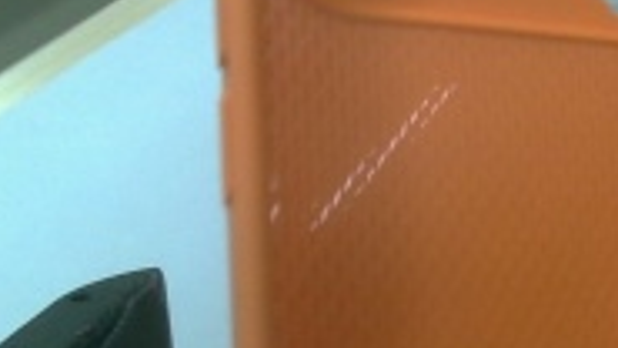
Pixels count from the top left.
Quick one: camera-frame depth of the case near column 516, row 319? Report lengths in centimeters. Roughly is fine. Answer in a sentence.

In this image, the depth of the case near column 516, row 319 is roughly 8 cm.

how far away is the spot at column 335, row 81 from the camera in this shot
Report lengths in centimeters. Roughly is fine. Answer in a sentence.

The spot at column 335, row 81 is at a depth of 9 cm.

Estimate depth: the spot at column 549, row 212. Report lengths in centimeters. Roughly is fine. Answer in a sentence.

The spot at column 549, row 212 lies at roughly 9 cm from the camera.

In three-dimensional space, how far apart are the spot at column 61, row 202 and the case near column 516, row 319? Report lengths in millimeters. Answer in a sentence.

As the crow flies, the spot at column 61, row 202 to the case near column 516, row 319 is 244 mm.

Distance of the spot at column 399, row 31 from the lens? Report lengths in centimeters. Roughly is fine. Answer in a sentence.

The distance from the camera to the spot at column 399, row 31 is 9 cm.

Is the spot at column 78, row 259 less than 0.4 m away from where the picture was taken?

Yep.

